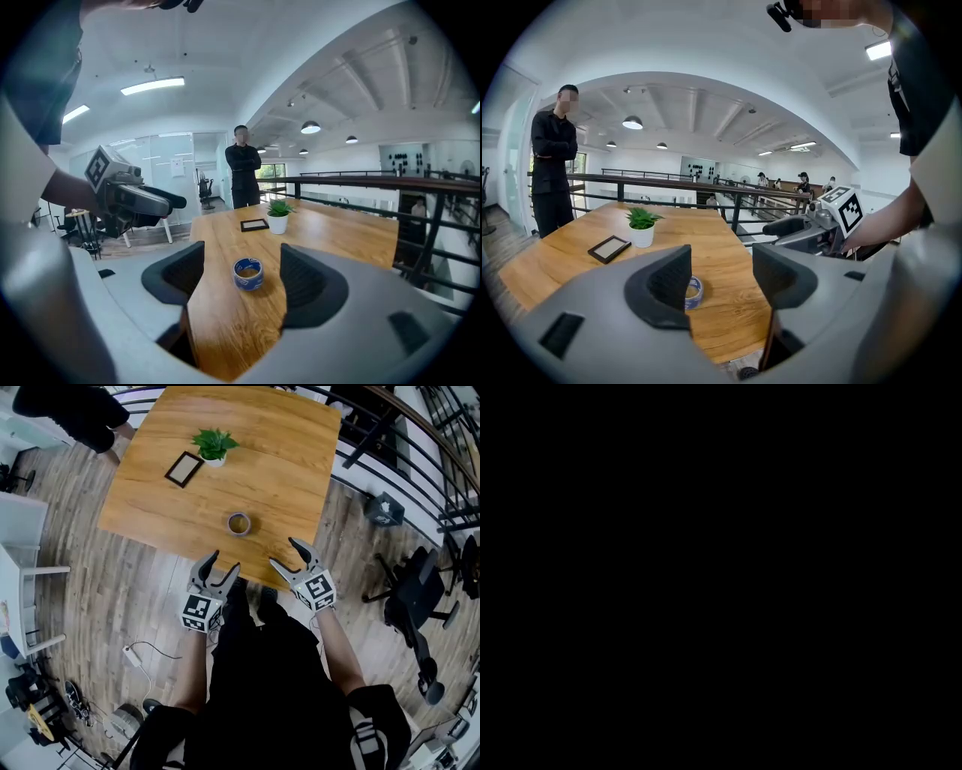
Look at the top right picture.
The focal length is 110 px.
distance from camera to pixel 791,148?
414.0 cm

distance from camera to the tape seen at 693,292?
25.7 cm

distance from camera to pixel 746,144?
551.7 cm

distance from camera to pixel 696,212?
93.4 cm

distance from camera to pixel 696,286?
27.0 cm

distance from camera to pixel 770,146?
519.2 cm

